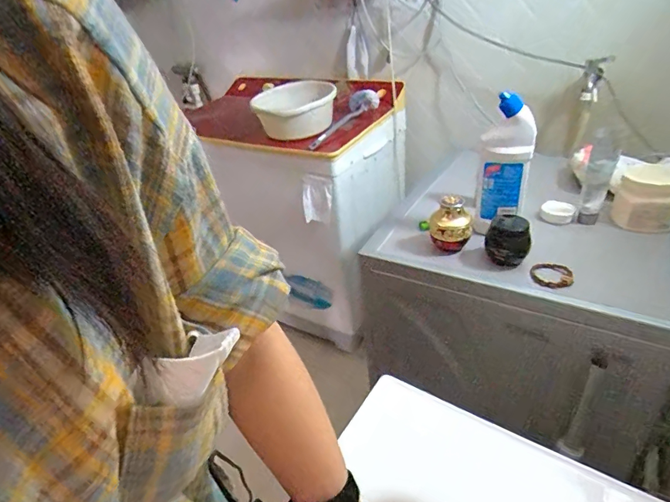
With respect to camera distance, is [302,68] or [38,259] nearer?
[38,259]

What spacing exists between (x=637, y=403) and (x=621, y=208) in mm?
366

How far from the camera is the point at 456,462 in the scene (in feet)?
1.801

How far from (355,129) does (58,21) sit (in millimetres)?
1155

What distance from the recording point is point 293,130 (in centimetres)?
120.3

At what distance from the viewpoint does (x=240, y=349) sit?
0.971 ft

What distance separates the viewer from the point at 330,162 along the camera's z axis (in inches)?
44.76

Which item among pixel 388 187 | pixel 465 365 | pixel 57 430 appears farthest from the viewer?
pixel 388 187

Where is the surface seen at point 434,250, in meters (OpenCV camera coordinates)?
(0.180, -0.001, 0.750)

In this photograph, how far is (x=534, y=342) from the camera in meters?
0.651

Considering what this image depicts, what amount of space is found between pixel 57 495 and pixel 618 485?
528mm

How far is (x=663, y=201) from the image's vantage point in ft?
2.318

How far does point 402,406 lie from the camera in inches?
23.24

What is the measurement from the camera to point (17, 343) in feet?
0.535

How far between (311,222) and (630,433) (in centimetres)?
90.3

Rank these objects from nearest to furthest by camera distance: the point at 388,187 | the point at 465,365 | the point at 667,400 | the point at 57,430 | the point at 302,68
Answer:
1. the point at 57,430
2. the point at 667,400
3. the point at 465,365
4. the point at 388,187
5. the point at 302,68

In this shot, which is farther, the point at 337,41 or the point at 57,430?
the point at 337,41

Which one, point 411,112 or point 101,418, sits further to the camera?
point 411,112

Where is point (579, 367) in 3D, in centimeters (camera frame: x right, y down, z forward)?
(37.2, 17.7, 63.2)

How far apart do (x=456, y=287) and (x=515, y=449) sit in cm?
25.3

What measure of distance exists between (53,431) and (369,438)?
1.664 feet

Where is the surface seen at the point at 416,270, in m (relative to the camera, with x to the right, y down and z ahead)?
(0.139, 0.033, 0.711)

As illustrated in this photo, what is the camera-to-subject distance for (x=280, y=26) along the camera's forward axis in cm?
141.2
